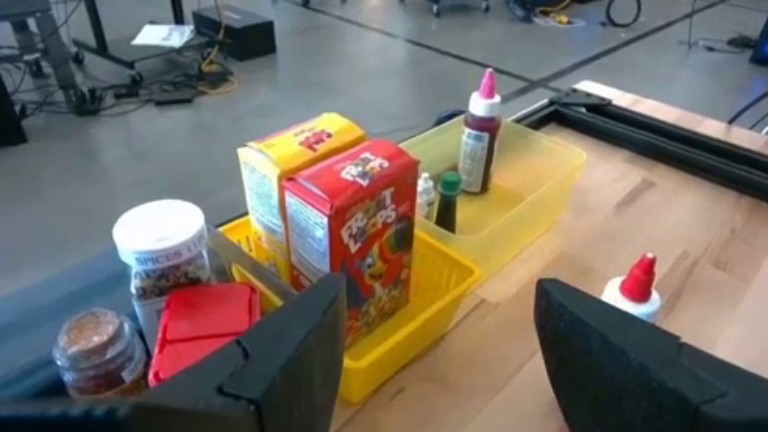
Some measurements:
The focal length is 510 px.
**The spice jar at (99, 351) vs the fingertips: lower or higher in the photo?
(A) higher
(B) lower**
(B) lower

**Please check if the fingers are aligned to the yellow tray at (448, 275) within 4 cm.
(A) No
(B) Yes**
(A) No

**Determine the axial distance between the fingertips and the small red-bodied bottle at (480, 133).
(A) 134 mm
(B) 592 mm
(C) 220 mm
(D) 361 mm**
(D) 361 mm

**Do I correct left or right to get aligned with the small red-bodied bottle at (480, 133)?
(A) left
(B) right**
(B) right

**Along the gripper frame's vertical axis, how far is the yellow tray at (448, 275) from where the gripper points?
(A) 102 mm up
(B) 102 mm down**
(B) 102 mm down

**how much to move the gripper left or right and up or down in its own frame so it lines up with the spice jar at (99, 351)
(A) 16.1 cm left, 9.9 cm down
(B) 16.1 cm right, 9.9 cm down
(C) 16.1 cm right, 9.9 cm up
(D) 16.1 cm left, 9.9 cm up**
(A) 16.1 cm left, 9.9 cm down

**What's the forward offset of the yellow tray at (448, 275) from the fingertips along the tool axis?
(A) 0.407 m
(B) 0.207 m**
(B) 0.207 m

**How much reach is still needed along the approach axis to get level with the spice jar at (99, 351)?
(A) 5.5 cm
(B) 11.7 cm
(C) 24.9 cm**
(B) 11.7 cm

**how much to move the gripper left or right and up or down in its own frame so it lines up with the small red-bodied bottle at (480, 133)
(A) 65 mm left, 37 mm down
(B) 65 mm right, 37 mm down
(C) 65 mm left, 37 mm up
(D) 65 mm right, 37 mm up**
(B) 65 mm right, 37 mm down

